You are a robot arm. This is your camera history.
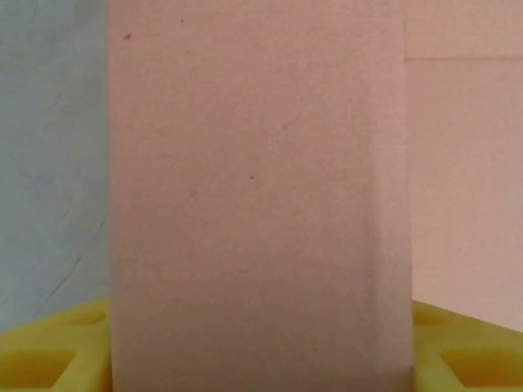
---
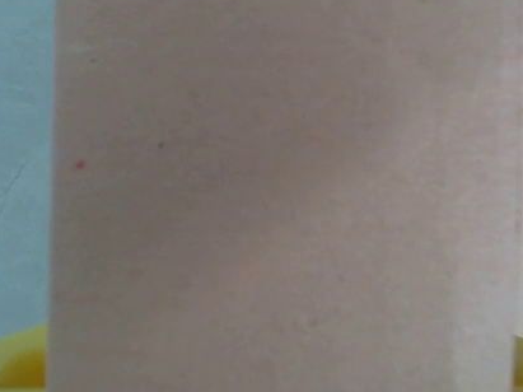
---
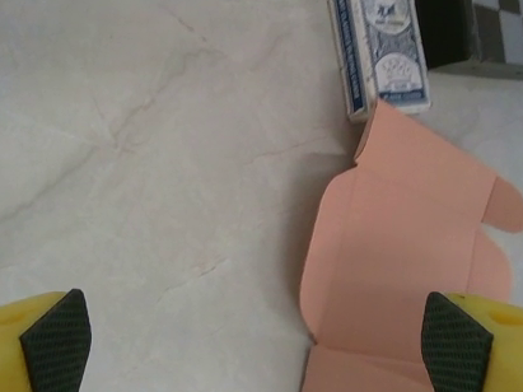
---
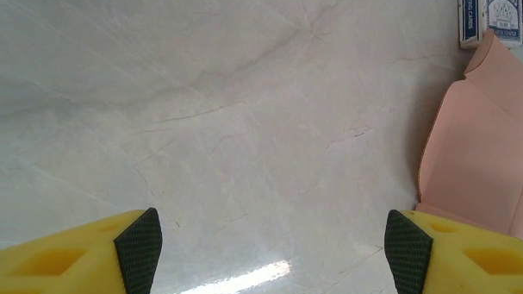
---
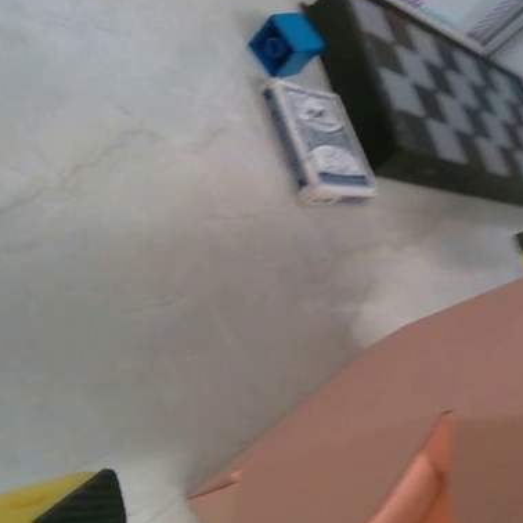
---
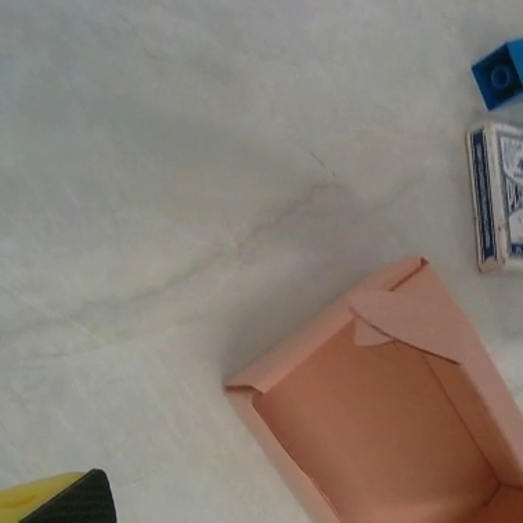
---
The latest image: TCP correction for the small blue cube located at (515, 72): right 4.1 inches / up 2.0 inches
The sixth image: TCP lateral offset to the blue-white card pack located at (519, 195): right 4.2 inches
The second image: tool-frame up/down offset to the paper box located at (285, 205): up 2.0 inches
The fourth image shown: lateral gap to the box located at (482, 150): right 6.9 inches
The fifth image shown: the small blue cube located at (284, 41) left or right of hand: left
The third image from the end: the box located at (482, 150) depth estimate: 10.9 inches
